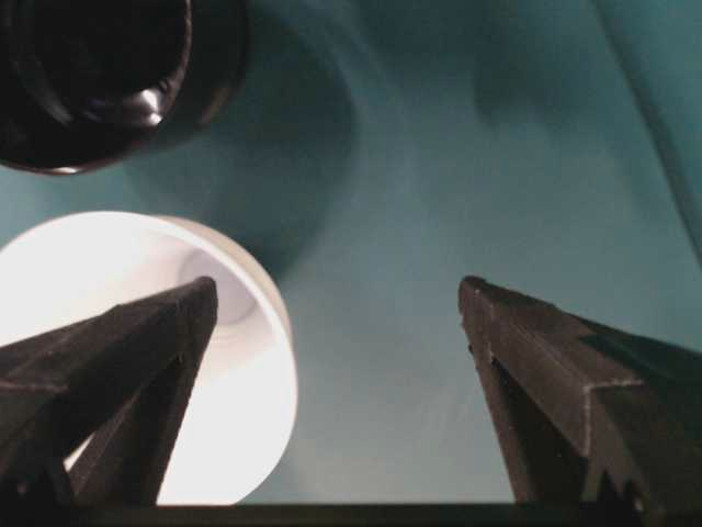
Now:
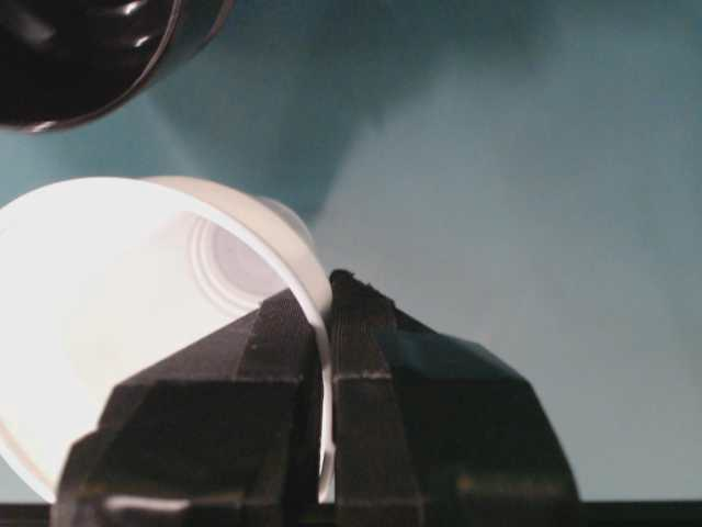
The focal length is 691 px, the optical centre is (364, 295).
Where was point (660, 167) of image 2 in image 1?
[605, 253]
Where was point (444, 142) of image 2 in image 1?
[402, 226]
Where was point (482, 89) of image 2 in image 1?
[436, 177]
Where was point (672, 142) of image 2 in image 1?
[615, 229]
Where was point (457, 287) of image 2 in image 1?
[417, 370]
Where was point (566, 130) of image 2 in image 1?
[515, 216]
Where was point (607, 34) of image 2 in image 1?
[547, 129]
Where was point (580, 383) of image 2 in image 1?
hidden
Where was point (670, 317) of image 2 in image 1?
hidden
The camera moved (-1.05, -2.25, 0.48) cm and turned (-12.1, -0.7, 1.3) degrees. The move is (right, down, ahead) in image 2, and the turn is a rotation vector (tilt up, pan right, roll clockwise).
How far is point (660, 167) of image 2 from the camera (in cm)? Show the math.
Match in image 1: (605, 253)
Lens distortion: small
Corrected for the turn = (605, 253) rotated by (12.1, 0.7, -1.3) degrees = (621, 96)
Parallax in y = 96 − 167 = -71 px
Pixels from centre = 96 − 295 = -199 px
Depth = (focal length × move down − pixels from centre × move ahead) ÷ parallax = (691 × (-2.25) − (-199) × 0.48) ÷ (-71) = (-1554.75 − (-95.52)) ÷ (-71) = -1459.23 ÷ (-71) = 20.6 cm
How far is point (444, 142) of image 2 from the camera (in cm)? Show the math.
Match in image 1: (402, 226)
Lens distortion: small
Corrected for the turn = (402, 226) rotated by (12.1, 0.7, -1.3) degrees = (409, 72)
Parallax in y = 72 − 142 = -70 px
Pixels from centre = 72 − 295 = -223 px
Depth = (focal length × move down − pixels from centre × move ahead) ÷ parallax = (691 × (-2.25) − (-223) × 0.48) ÷ (-70) = (-1554.75 − (-107.04)) ÷ (-70) = -1447.71 ÷ (-70) = 20.7 cm
